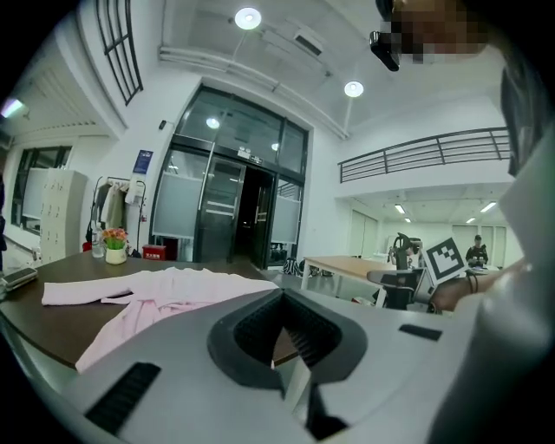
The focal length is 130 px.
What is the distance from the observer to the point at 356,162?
3624 mm

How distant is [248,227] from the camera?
11.667 ft

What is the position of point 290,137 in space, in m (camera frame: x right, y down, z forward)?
(0.336, -2.697, 3.638)

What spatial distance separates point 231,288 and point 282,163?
358.5 cm

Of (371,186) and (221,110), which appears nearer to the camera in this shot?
(221,110)

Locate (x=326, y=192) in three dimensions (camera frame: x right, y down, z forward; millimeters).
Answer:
(1436, -990, 3875)

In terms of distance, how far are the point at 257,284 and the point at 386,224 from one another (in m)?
8.000

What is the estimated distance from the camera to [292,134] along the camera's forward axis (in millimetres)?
3673

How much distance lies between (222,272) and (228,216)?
2204mm

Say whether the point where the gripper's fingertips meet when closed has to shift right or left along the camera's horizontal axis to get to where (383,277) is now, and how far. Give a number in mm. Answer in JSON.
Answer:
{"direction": "right", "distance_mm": 194}

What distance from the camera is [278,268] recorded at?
3.360 m

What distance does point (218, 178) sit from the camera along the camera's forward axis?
102.30 inches

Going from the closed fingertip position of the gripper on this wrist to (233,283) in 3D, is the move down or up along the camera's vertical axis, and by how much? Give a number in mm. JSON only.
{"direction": "down", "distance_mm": 234}

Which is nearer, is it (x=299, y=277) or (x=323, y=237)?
(x=299, y=277)

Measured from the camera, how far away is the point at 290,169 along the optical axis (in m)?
3.664

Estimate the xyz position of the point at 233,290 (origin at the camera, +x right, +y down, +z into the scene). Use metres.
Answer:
(-0.201, 0.288, 0.517)

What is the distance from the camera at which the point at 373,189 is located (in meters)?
3.064

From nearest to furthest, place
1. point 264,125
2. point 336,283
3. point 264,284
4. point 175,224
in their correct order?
point 264,284
point 175,224
point 336,283
point 264,125

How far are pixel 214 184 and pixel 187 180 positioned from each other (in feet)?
1.873

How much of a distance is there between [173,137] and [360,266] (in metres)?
3.924

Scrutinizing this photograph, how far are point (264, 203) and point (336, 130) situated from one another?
361.7cm

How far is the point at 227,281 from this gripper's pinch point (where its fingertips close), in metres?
0.595

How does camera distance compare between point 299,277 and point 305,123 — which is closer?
point 299,277

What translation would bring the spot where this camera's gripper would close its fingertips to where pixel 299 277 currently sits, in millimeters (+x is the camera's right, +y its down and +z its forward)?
(447, 1212, 2809)

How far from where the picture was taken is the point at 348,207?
4.500 meters

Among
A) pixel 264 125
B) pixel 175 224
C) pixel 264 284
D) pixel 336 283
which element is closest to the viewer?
pixel 264 284

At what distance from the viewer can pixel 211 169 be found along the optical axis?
250.9 centimetres
